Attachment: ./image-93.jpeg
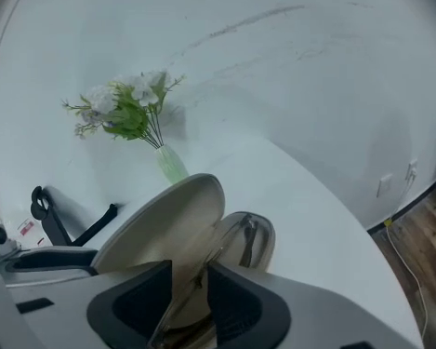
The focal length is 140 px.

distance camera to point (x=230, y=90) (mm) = 346
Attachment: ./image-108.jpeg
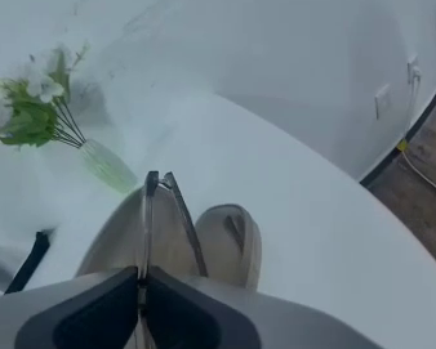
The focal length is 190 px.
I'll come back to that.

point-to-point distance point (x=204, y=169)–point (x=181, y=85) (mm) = 203
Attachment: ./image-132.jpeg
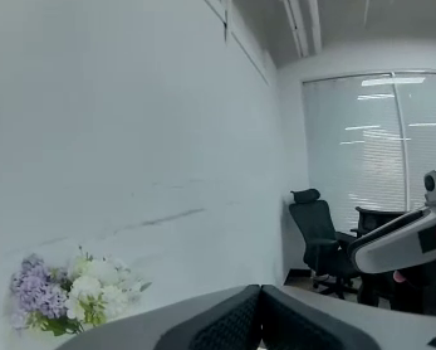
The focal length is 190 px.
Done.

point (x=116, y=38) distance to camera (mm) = 438
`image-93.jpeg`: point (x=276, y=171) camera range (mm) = 257
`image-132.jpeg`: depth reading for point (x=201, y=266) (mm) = 670
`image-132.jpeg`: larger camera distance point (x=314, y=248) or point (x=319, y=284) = point (x=319, y=284)
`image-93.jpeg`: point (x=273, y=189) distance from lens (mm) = 222
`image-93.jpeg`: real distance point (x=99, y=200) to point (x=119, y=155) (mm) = 273
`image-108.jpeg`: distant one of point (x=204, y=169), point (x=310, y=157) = point (x=204, y=169)
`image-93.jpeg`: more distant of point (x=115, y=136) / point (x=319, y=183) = point (x=115, y=136)
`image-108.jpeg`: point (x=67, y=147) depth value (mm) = 341
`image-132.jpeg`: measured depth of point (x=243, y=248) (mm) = 975
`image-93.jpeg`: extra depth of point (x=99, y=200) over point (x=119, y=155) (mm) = 76
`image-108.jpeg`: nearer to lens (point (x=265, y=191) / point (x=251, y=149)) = point (x=265, y=191)
